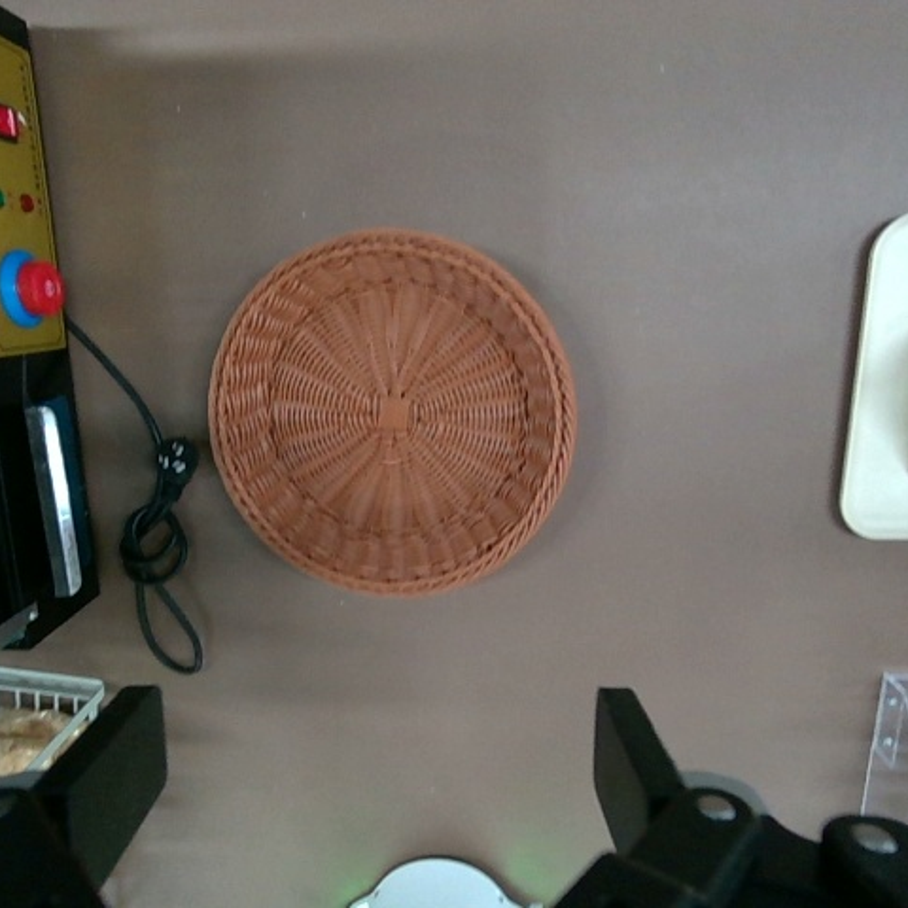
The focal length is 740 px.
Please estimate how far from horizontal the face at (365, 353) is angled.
2 degrees

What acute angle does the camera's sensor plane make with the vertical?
77 degrees

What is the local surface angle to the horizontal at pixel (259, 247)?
0 degrees

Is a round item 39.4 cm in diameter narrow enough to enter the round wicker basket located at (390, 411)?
no

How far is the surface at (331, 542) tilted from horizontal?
50 degrees

